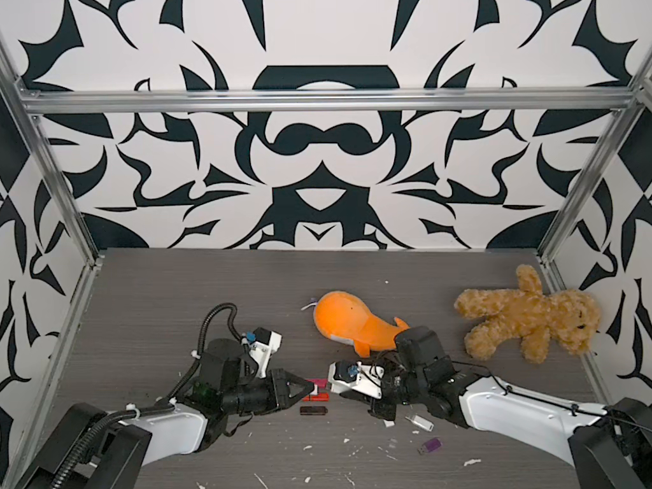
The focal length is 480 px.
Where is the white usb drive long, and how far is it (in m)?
(419, 421), 0.934 m
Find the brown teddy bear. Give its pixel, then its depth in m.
(568, 319), 1.000 m
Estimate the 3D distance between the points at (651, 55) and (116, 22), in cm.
96.0
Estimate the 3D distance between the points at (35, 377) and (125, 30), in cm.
71.0
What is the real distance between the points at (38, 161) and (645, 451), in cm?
113.8
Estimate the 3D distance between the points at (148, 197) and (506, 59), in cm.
80.6
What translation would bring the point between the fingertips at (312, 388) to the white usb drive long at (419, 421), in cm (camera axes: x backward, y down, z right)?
-6.1, 7.6, 20.9
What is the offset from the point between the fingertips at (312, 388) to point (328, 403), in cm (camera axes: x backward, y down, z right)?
-9.2, 4.8, 3.5
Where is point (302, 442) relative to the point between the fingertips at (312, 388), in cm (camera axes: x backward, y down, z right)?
-4.7, 11.2, -1.8
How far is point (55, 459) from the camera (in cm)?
47.9
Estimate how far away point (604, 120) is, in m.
0.992
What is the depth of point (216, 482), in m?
0.870
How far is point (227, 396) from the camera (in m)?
0.765
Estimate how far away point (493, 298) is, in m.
1.025
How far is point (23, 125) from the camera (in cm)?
96.7
